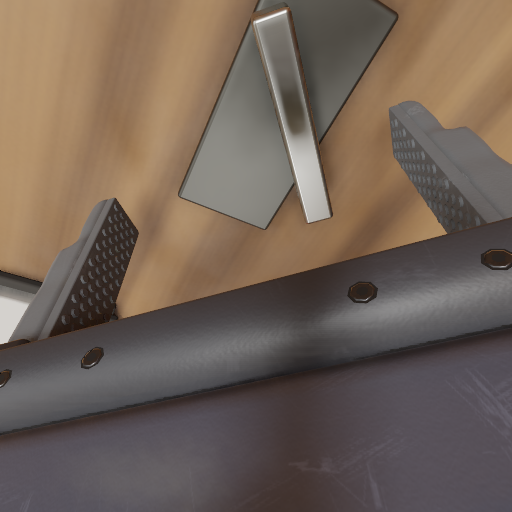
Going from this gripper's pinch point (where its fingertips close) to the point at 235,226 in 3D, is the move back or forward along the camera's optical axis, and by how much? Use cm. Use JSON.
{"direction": "forward", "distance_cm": 5.4}

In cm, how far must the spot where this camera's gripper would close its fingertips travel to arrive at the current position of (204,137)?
3.3

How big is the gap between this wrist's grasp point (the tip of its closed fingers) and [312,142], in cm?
3.0

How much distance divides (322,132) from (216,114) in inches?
1.85

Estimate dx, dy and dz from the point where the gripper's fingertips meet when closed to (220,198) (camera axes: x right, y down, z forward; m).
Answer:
(-0.015, 0.003, 0.036)

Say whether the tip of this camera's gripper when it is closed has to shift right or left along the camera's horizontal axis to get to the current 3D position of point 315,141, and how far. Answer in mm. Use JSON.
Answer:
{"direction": "right", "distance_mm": 27}

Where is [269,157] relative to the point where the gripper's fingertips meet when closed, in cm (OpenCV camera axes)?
(0.8, -1.3, 2.2)

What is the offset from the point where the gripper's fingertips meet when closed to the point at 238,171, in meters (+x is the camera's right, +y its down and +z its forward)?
(-0.006, -0.008, 0.026)

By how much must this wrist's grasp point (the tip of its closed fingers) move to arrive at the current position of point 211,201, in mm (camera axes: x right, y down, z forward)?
(-20, 5, 37)

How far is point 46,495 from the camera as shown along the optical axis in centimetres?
5.3

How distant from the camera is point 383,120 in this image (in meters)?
0.172

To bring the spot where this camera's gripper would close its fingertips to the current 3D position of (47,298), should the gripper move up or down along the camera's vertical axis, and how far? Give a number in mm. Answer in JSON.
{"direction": "down", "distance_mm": 45}

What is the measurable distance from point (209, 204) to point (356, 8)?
102 mm

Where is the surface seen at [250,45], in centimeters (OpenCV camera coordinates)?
(-0.2, -8.1, 14.5)

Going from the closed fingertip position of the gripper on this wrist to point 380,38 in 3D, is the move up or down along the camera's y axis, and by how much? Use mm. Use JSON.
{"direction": "up", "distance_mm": 51}

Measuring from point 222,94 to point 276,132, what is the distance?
0.092 ft

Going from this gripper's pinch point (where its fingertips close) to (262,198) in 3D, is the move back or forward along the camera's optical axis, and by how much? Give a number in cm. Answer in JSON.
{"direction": "forward", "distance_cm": 3.6}

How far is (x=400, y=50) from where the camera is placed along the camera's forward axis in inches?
6.05

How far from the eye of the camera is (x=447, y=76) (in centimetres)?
16.1

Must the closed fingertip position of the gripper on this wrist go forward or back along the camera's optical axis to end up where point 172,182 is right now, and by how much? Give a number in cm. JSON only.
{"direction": "forward", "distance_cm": 3.6}
